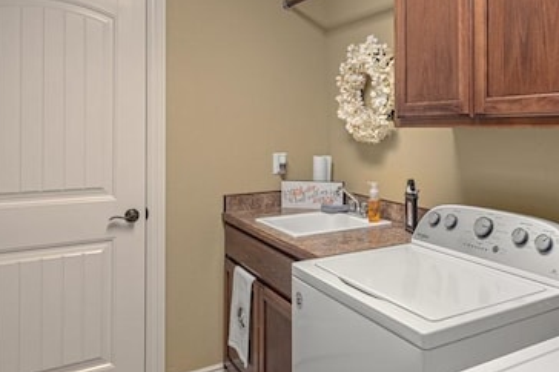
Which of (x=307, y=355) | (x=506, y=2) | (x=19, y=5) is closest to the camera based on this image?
(x=506, y=2)

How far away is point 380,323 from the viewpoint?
4.05ft

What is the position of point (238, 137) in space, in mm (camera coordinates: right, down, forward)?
(-204, -261, 2790)

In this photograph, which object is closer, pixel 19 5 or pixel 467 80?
pixel 467 80

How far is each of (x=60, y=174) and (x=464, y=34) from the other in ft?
6.10

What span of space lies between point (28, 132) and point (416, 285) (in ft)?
5.99

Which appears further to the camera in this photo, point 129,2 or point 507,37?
point 129,2

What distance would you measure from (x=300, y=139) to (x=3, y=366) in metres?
1.71

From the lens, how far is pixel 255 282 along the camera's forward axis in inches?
90.5

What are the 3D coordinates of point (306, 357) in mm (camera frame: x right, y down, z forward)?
(90, 527, 1617)

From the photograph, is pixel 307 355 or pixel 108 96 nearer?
pixel 307 355

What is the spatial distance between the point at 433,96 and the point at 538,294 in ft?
2.28

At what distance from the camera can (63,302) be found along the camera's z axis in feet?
8.29

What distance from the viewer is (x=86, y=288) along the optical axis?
256 cm

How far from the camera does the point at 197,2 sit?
8.69 ft

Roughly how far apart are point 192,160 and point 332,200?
747mm

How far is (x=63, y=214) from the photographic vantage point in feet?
8.16

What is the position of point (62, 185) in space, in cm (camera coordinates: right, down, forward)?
(-95, -1, 248)

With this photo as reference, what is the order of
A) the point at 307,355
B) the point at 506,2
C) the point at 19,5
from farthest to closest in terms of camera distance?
the point at 19,5 → the point at 307,355 → the point at 506,2

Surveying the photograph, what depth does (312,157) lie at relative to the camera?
297cm

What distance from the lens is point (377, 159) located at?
254 centimetres

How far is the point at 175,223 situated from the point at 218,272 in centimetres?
35

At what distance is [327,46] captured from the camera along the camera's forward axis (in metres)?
2.93
